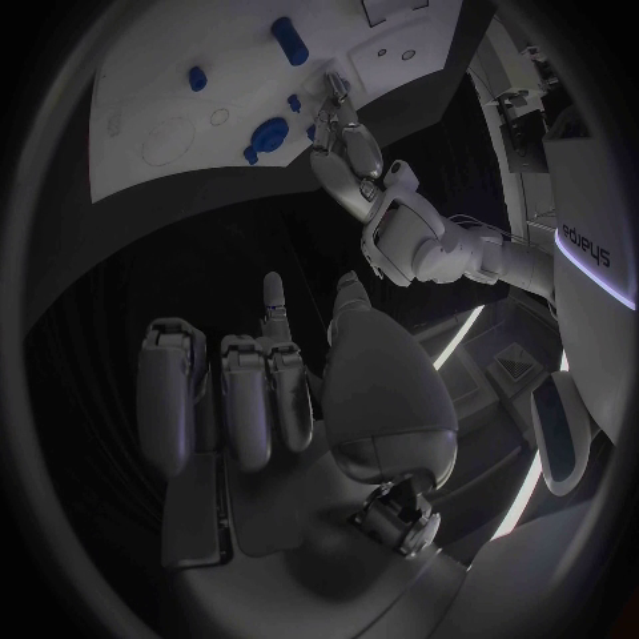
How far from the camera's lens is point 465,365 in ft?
5.967

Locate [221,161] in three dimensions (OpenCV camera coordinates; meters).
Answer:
(-0.148, -0.199, 0.217)

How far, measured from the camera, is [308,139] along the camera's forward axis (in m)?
0.297

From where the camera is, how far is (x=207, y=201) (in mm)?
298

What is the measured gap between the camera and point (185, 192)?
0.222m

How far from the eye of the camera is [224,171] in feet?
0.808

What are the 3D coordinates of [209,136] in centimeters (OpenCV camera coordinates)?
(-13.2, -18.2, 15.3)

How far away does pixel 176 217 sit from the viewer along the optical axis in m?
0.261

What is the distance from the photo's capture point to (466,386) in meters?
1.722

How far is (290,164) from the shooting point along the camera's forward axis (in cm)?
37.6

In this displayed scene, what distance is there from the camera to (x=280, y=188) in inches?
19.58

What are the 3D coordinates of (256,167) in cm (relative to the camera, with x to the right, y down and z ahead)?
(-12.0, -24.7, 30.0)
